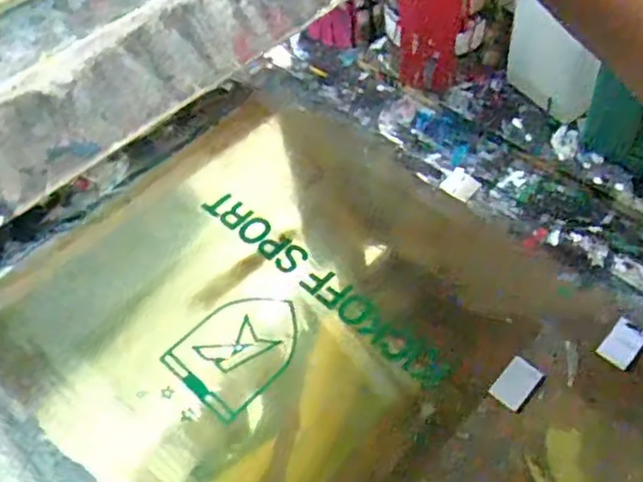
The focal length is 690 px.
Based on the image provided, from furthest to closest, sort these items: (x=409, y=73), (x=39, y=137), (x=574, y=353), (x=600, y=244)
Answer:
(x=409, y=73) > (x=600, y=244) > (x=574, y=353) > (x=39, y=137)

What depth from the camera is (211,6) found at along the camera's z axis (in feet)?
0.865

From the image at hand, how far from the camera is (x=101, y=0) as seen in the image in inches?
10.82

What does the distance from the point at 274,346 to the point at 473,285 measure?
184mm

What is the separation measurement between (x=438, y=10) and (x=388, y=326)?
0.319 metres

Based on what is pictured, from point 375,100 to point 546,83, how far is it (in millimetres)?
185

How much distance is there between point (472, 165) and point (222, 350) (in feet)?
0.991

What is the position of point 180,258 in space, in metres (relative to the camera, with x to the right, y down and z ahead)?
(-0.153, 0.019, 0.785)

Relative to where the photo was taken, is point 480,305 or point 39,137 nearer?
point 39,137

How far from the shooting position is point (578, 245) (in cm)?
61.8

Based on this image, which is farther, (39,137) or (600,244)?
(600,244)

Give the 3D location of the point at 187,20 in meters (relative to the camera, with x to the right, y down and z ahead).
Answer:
(-0.049, -0.082, 0.261)

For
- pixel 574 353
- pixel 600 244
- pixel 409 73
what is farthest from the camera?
pixel 409 73

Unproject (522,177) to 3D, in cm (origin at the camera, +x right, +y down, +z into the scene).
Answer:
(20.1, -6.4, 66.7)

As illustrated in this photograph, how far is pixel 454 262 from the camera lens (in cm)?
62.1

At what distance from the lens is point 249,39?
0.273 metres

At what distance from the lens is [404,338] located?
1.930 ft

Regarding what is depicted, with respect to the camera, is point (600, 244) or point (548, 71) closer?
point (600, 244)

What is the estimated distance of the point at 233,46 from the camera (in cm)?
27.0

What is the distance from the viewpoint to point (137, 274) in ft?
2.482

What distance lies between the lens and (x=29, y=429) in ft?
1.891

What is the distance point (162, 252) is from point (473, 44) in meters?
0.403

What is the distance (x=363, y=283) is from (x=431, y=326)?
0.071 m
